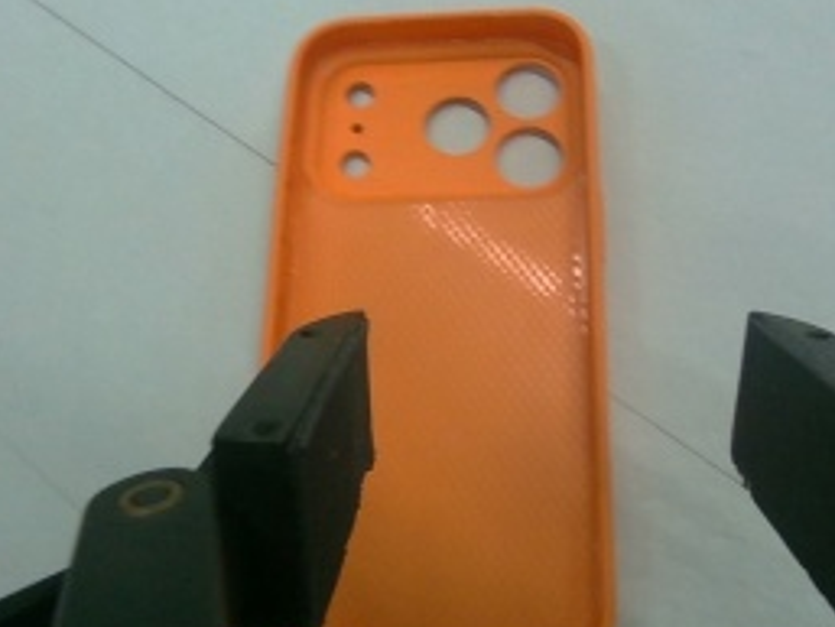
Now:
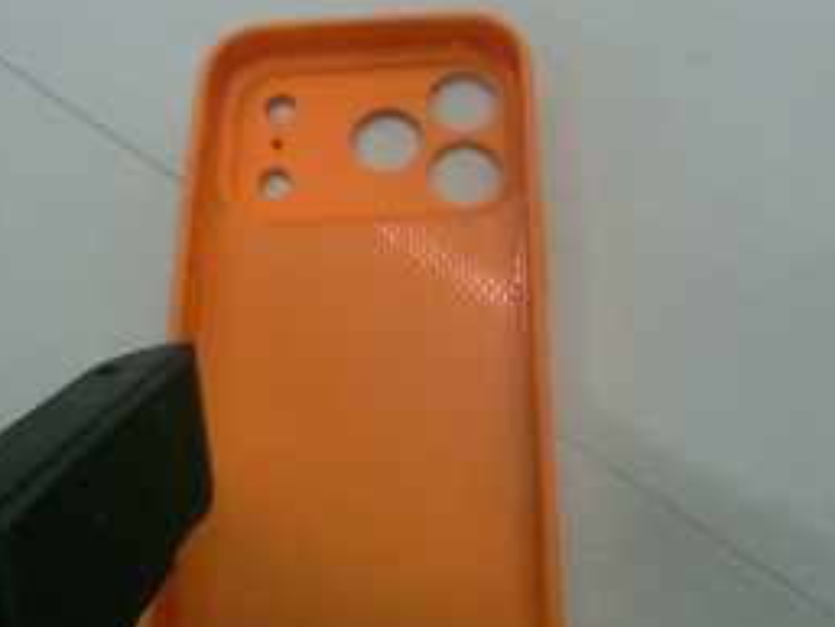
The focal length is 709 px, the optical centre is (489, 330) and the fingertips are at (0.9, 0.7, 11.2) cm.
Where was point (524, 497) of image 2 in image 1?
[580, 452]
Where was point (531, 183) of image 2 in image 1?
[590, 168]
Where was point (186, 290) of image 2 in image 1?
[280, 262]
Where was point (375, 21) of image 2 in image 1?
[448, 15]
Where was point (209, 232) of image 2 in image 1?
[298, 208]
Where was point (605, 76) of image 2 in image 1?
[660, 69]
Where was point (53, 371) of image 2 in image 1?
[160, 330]
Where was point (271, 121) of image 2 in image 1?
[351, 107]
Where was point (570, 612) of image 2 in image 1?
[618, 553]
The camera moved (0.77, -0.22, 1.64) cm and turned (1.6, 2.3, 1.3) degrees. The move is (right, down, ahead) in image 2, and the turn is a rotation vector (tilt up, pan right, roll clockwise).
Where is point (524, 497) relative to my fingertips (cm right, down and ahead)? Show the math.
Same point in image 1: (580, 452)
Lens distortion: small
Without the rotation = (580, 452) rotated by (-1.6, -2.3, -1.3) degrees = (555, 470)
Parallax in x = 555 - 524 = 31 px
Pixels from centre = 555 - 489 = 66 px
Depth = (focal length * move right - pixels from centre * move ahead) / parallax = (709 * 0.77 - 66 * 1.64) / 31 = (545.93 - 108.24) / 31 = 437.69 / 31 = 14.1 cm
Right of the camera = (x - centre x) * depth / focal length = (524 - 489) * 14.1 / 709 = 0.7 cm
Down from the camera = (y - centre y) * depth / focal length = (497 - 330) * 14.1 / 709 = 3.3 cm
From the fingertips = (right, down, depth) - fingertips = (0.7, 3.3, 14.1) - (0.9, 0.7, 11.2) = (-0.2, 2.6, 2.9) cm
Between the fingers? no
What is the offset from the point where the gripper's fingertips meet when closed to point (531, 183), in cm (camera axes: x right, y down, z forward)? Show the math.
Same point in image 1: (590, 168)
Lens distortion: small
Without the rotation = (590, 168) rotated by (-1.6, -2.3, -1.3) degrees = (557, 188)
Parallax in x = 557 - 531 = 26 px
Pixels from centre = 557 - 489 = 68 px
Depth = (focal length * move right - pixels from centre * move ahead) / parallax = (709 * 0.77 - 68 * 1.64) / 26 = (545.93 - 111.52) / 26 = 434.41 / 26 = 16.7 cm
Right of the camera = (x - centre x) * depth / focal length = (531 - 489) * 16.7 / 709 = 1.0 cm
Down from the camera = (y - centre y) * depth / focal length = (183 - 330) * 16.7 / 709 = -3.5 cm
From the fingertips = (right, down, depth) - fingertips = (1.0, -3.5, 16.7) - (0.9, 0.7, 11.2) = (0.1, -4.2, 5.5) cm
Between the fingers? no
